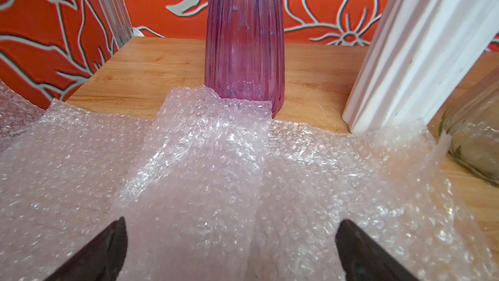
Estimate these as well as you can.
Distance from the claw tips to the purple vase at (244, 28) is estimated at 6.2 in.
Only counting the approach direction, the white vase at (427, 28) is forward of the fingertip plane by 4.3 in.
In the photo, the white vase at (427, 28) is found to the right of the gripper.
